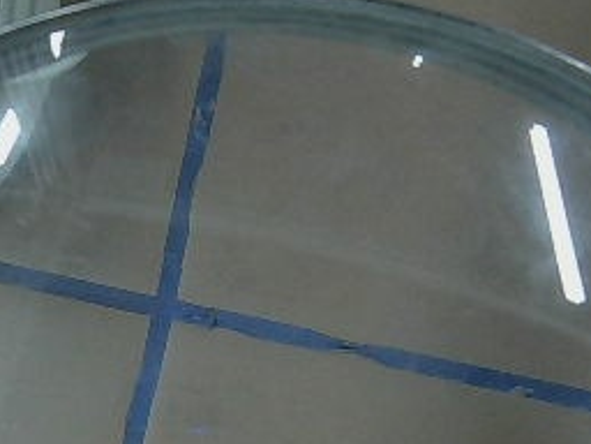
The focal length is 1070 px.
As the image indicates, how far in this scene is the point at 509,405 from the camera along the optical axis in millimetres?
525

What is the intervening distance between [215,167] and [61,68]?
286 millimetres

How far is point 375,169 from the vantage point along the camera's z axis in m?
0.466

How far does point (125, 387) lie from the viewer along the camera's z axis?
1.687 feet

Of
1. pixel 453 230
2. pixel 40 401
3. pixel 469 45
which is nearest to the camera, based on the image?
pixel 469 45

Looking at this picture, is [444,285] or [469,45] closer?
[469,45]

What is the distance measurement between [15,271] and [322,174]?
0.156 meters

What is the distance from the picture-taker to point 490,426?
526mm

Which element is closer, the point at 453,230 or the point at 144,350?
the point at 453,230

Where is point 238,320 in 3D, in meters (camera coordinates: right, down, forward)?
(-0.027, 0.048, 0.515)

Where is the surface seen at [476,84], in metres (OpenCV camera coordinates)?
(0.034, -0.026, 0.209)

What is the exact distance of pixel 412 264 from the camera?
1.638ft

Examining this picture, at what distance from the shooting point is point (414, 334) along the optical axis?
1.703 ft

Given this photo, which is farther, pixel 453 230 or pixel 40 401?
pixel 40 401

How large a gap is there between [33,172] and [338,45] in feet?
1.023

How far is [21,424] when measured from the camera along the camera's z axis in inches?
20.11

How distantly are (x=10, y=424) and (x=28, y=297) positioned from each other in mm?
64

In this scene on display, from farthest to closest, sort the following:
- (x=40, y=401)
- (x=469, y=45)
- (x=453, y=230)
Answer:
(x=40, y=401) → (x=453, y=230) → (x=469, y=45)

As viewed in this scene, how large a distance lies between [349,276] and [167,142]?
0.350 ft

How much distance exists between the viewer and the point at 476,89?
209 millimetres

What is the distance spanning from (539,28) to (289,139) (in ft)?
0.436

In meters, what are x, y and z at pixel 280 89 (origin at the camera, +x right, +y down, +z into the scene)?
(-0.007, -0.055, 0.454)

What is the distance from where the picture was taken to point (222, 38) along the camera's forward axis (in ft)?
0.710
